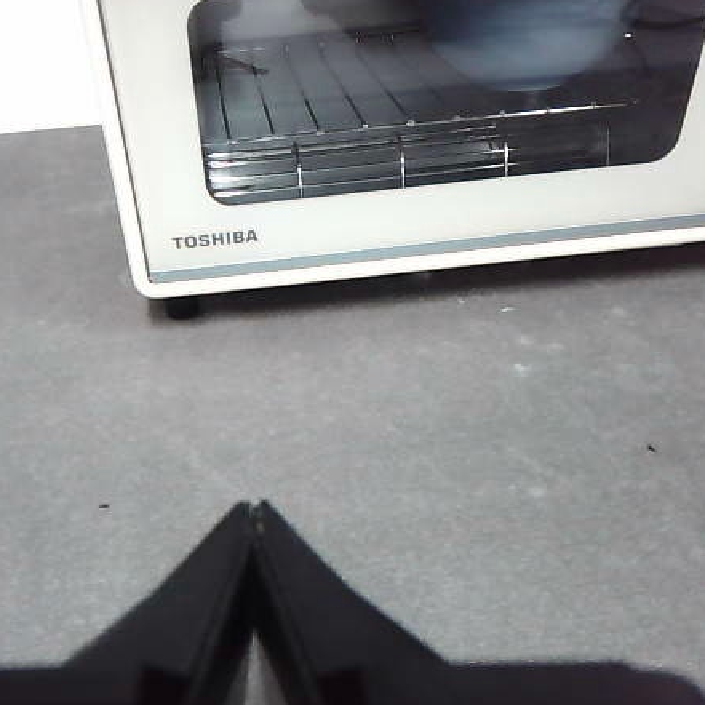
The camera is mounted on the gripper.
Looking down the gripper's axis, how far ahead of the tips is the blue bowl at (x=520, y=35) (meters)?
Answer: Roughly 0.228 m
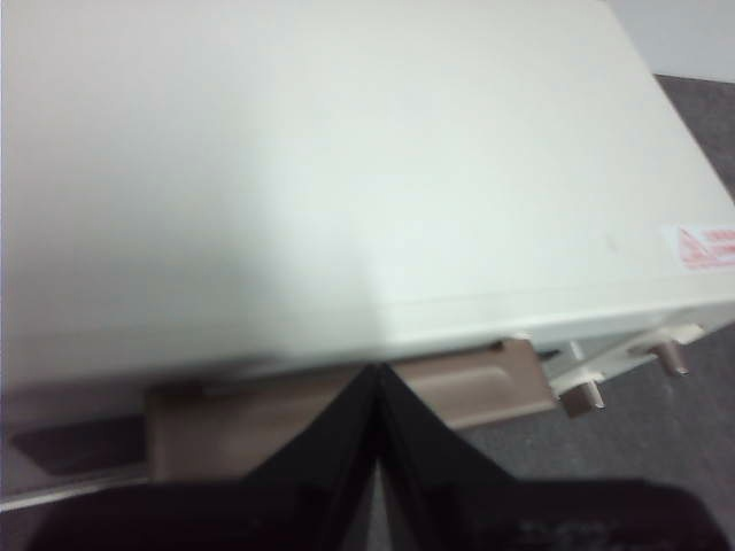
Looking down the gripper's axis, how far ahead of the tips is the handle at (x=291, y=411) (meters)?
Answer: Roughly 0.018 m
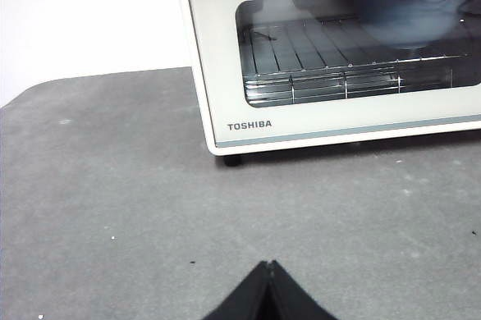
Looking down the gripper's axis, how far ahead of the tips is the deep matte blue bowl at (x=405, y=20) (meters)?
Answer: Roughly 0.227 m
